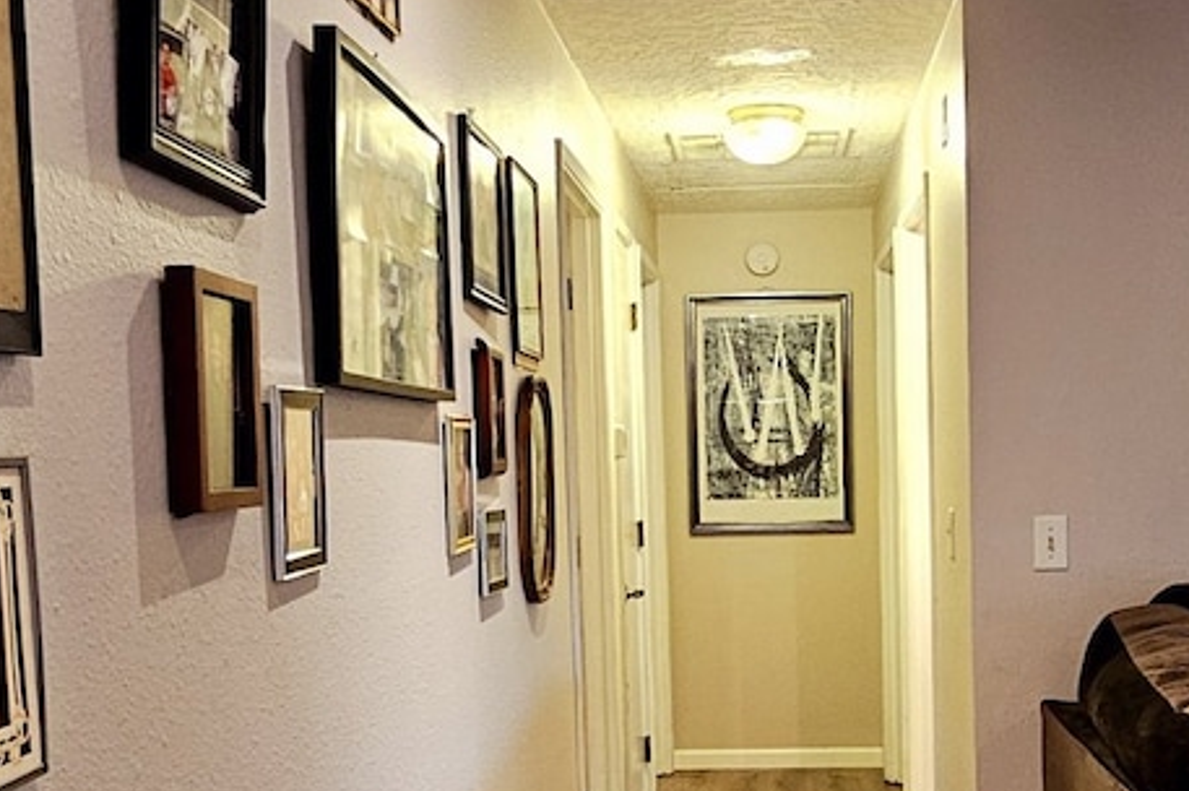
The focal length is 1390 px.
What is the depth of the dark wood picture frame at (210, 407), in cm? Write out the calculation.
Endpoints: (206, 269), (215, 514)
True span ≈ 20.8 cm
Span in the image = √((215 - 206)² + (514 - 269)²) = 245 px
Depth = focal length × true span / span in the image = 1390 × 20.8 / 245 = 118.0 cm
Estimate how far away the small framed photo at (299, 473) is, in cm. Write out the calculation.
Endpoints: (294, 387), (298, 579)
True span ≈ 19.5 cm
Span in the image = √((298 - 294)² + (579 - 387)²) = 192 px
Depth = focal length × true span / span in the image = 1390 × 19.5 / 192 = 141.2 cm
